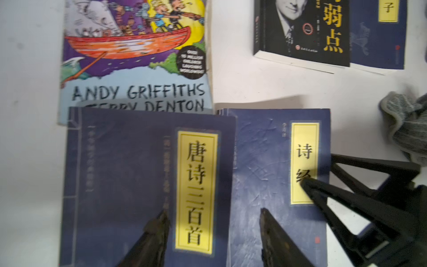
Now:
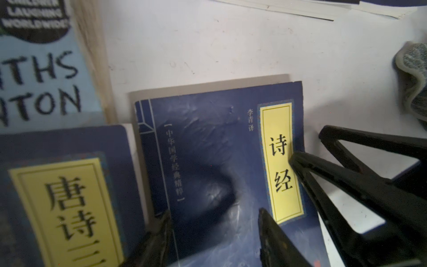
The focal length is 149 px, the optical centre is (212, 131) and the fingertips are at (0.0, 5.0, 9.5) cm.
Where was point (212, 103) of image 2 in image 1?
[260, 115]
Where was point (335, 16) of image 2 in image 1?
[335, 71]
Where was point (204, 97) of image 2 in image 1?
[256, 111]
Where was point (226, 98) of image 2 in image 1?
[269, 114]
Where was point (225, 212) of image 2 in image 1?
[259, 184]
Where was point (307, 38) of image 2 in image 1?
[315, 83]
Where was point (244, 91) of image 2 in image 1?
[281, 111]
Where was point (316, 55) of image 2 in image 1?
[321, 94]
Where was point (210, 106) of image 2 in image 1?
[259, 117]
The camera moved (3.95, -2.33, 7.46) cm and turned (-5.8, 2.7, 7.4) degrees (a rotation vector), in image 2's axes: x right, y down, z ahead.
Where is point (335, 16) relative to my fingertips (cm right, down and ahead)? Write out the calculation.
Match in image 1: (335, 71)
Lens distortion: small
Without the rotation = (335, 71) rotated by (5.8, -2.7, -7.4) degrees = (320, 40)
Shift in y = 40 - 16 = 24 px
Pixels from centre = 40 - 131 = -91 px
Depth = (focal length * move down - pixels from centre * move ahead) / shift = (149 * (-2.33) - (-91) * 7.46) / 24 = (-347.17 - (-678.86)) / 24 = 331.69 / 24 = 13.8 cm
Right of the camera ~ 11.4 cm
Down from the camera ~ -10.0 cm
From the fingertips = (right, down, depth) - fingertips = (11.4, -10.0, 13.8) - (0.0, 5.0, 9.5) = (11.4, -15.0, 4.3) cm
Would the fingertips close on that exact spot? no
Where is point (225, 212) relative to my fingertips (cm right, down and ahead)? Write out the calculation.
Match in image 1: (259, 184)
Lens distortion: small
Without the rotation = (259, 184) rotated by (5.8, -2.7, -7.4) degrees = (255, 161)
Shift in y = 161 - 212 = -51 px
Pixels from centre = 161 - 131 = 30 px
Depth = (focal length * move down - pixels from centre * move ahead) / shift = (149 * (-2.33) - 30 * 7.46) / (-51) = (-347.17 - 223.8) / (-51) = -570.97 / (-51) = 11.2 cm
Right of the camera ~ 1.0 cm
Down from the camera ~ 5.7 cm
From the fingertips = (right, down, depth) - fingertips = (1.0, 5.7, 11.2) - (0.0, 5.0, 9.5) = (1.0, 0.7, 1.7) cm
Would the fingertips close on that exact spot? maybe
